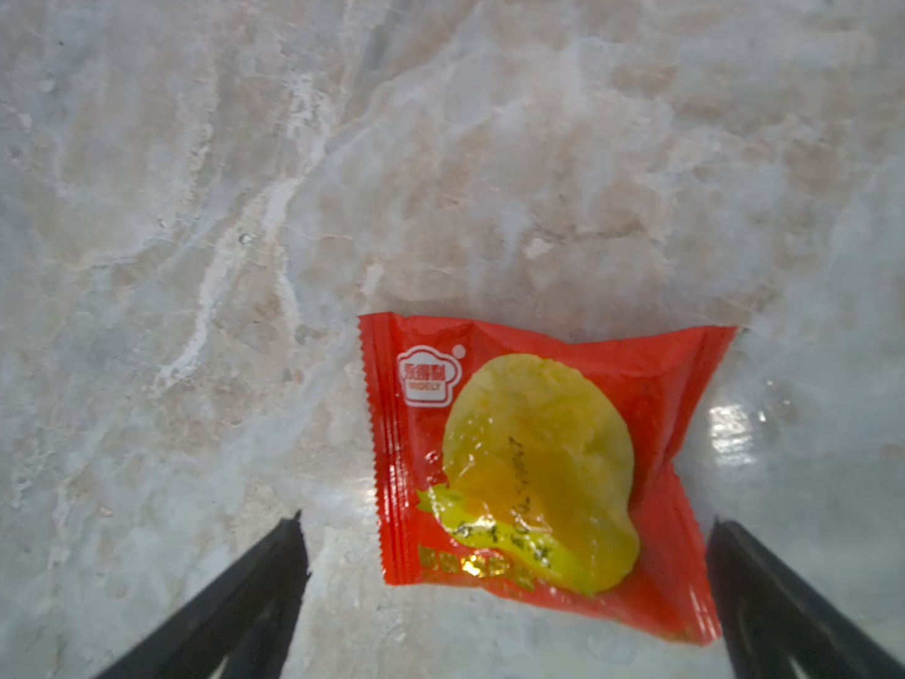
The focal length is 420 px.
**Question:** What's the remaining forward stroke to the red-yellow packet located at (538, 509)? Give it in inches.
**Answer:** 0.3 in

